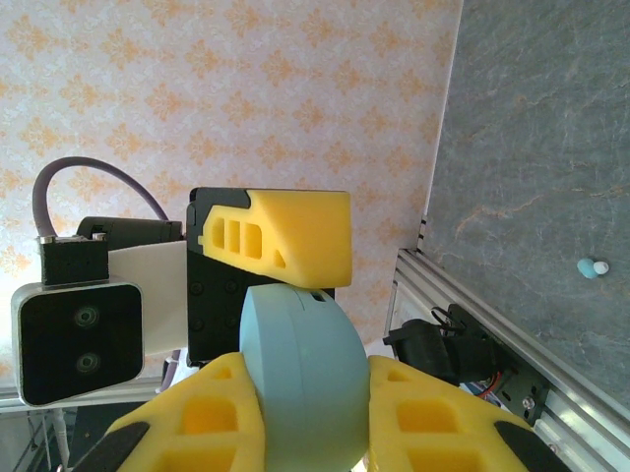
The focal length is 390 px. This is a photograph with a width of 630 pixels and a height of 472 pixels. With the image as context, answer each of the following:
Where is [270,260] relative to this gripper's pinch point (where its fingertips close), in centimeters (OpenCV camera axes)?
(-1.5, -2.7, 1.9)

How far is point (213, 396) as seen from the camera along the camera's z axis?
7.1cm

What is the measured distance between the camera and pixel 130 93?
2.017 ft

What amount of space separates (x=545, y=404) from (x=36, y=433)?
12.761ft

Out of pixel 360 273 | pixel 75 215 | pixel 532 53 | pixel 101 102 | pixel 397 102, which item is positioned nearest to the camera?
pixel 532 53

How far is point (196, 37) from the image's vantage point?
0.61 m

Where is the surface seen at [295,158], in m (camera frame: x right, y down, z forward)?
(-0.043, -0.136, 0.710)

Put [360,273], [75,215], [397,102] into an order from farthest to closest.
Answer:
[360,273] → [397,102] → [75,215]

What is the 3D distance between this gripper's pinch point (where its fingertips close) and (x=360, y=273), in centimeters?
73.1

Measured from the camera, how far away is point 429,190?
2.327 feet

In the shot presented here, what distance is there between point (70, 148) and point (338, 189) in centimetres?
46.2

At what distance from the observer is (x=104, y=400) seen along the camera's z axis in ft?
2.50

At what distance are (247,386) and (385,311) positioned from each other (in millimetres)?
815

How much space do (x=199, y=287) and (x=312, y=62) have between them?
59.4 centimetres

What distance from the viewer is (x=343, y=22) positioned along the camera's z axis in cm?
65.7

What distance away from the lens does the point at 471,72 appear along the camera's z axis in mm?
586

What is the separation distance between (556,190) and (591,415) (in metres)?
0.24

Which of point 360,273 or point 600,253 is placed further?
point 360,273

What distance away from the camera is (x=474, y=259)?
0.57m

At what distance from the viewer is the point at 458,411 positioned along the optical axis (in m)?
0.07

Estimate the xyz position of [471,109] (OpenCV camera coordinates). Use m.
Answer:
(0.232, -0.188, 0.585)

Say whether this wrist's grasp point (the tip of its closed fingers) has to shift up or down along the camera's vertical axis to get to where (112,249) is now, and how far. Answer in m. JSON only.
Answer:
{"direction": "up", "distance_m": 0.025}

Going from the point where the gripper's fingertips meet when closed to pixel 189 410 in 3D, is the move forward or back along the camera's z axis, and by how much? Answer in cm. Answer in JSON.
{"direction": "back", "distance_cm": 2.3}

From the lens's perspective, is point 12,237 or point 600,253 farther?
point 12,237

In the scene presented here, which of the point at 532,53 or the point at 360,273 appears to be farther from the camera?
the point at 360,273

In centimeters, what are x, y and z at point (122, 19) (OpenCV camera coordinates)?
(-30.0, -32.6, 58.1)

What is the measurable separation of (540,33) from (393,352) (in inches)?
16.93
